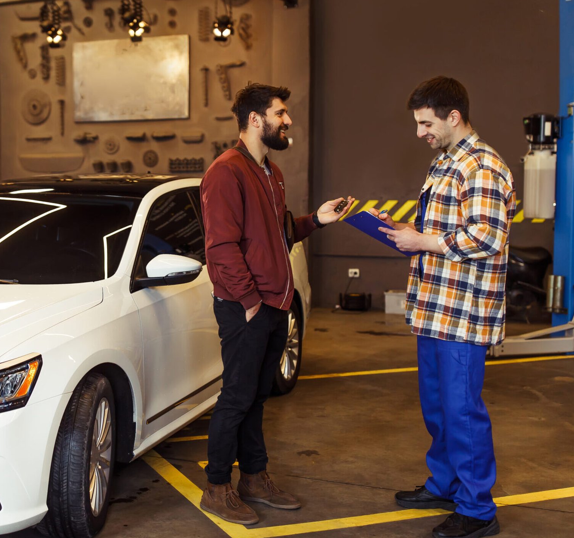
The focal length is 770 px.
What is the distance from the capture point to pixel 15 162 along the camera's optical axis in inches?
425

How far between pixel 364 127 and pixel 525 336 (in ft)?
11.6

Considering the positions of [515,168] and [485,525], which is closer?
[485,525]

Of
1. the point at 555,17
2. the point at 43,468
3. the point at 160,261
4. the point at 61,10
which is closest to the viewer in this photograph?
the point at 43,468

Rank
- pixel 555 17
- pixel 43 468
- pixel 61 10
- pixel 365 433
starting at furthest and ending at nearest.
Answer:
pixel 61 10, pixel 555 17, pixel 365 433, pixel 43 468

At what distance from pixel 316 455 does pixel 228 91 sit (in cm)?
653

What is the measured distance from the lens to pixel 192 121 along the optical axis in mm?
9916

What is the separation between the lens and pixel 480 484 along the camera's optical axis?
3031 millimetres

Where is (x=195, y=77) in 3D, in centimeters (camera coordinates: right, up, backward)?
(-117, 244, -985)

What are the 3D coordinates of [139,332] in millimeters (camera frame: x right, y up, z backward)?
(-622, -269, -3255)

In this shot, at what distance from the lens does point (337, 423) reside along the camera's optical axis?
4629 mm

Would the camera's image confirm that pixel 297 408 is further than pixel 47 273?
Yes

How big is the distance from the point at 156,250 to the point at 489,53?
6.19 m

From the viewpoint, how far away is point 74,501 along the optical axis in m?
2.82

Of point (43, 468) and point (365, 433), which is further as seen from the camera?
point (365, 433)

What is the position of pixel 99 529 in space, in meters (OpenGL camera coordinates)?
(-0.75, -1.04, -3.07)

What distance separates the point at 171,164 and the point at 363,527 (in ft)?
24.5

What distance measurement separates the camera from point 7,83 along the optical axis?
35.4 feet

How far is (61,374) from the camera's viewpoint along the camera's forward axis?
8.83ft

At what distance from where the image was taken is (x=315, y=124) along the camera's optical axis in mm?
9439

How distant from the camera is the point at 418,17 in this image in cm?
888

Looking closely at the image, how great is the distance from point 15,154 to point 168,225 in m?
7.74

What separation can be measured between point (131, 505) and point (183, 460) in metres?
0.61
